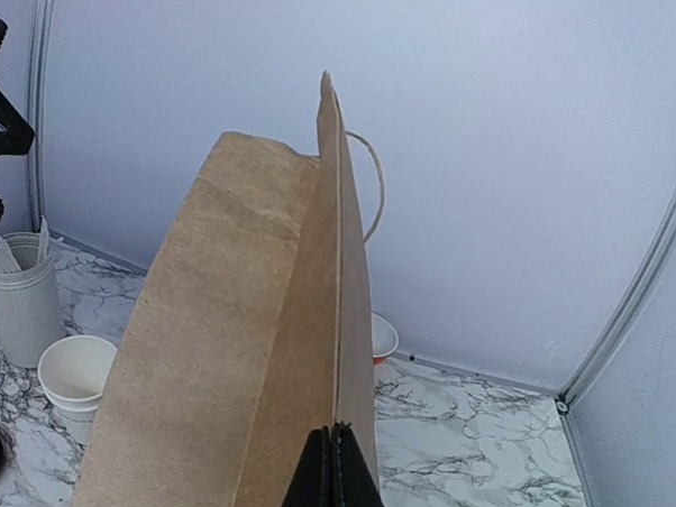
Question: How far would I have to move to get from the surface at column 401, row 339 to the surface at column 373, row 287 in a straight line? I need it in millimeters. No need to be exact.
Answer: About 114 mm apart.

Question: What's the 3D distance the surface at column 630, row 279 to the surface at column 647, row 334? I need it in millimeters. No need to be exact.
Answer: Somewhere around 104 mm.

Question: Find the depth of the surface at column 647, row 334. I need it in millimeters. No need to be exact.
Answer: Maybe 501 mm.

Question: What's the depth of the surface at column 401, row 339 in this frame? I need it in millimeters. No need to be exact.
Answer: Maybe 669 mm.

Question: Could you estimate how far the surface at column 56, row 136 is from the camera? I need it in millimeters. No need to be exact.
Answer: It's 621 mm away.

